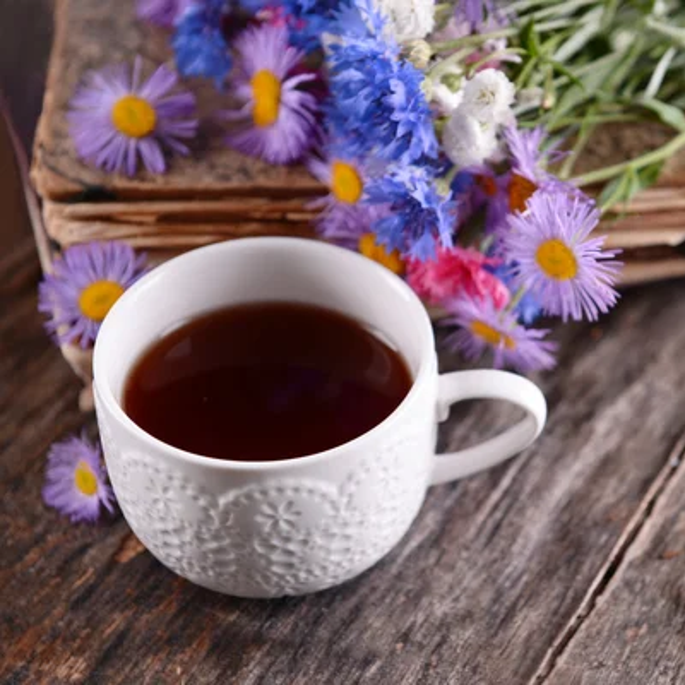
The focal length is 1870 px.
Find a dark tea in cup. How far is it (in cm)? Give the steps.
Location: (264, 384)
Edges: (127, 391), (408, 374)
Size in the image = √((408 - 127)² + (391 - 374)²) = 282 px
Real size ≈ 7.9 cm
Depth = focal length · real size / size in the image = 1870 · 7.9 / 282 = 52.4 cm
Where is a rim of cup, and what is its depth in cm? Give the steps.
Location: (233, 247)
Edges: (93, 360), (432, 336)
Size in the image = √((432 - 93)² + (360 - 336)²) = 340 px
Real size ≈ 9.4 cm
Depth = focal length · real size / size in the image = 1870 · 9.4 / 340 = 51.7 cm
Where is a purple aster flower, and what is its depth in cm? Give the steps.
Location: (273, 98)
Edges: (262, 26), (281, 163)
Size in the image = √((281 - 262)² + (163 - 26)²) = 138 px
Real size ≈ 4.3 cm
Depth = focal length · real size / size in the image = 1870 · 4.3 / 138 = 58.3 cm
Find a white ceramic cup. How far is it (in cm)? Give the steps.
Location: (300, 492)
Edges: (101, 437), (543, 416)
Size in the image = √((543 - 101)² + (437 - 416)²) = 442 px
Real size ≈ 11.9 cm
Depth = focal length · real size / size in the image = 1870 · 11.9 / 442 = 50.3 cm
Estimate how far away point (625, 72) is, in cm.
59.0
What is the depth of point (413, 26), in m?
0.51
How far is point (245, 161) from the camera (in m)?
0.58
